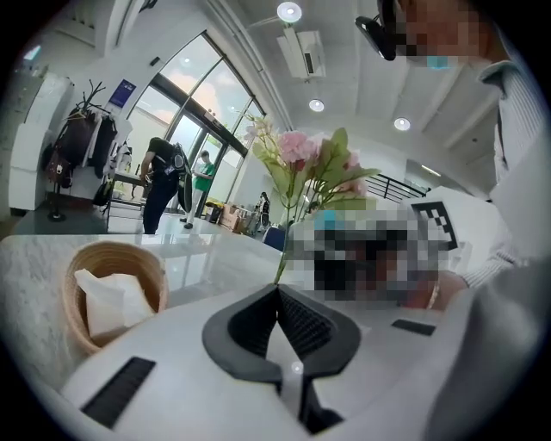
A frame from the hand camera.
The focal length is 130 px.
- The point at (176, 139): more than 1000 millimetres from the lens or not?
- Yes
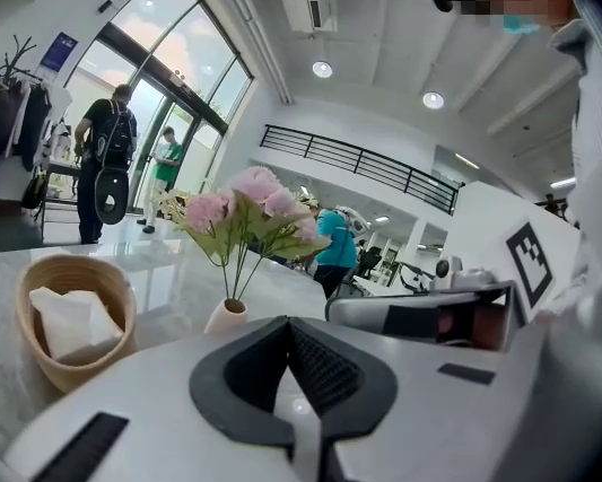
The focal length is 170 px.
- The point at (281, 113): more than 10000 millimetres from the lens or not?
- No
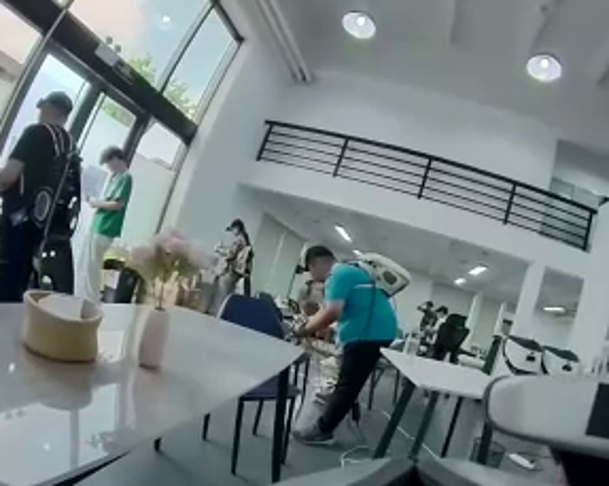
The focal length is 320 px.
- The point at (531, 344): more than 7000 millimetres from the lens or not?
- No
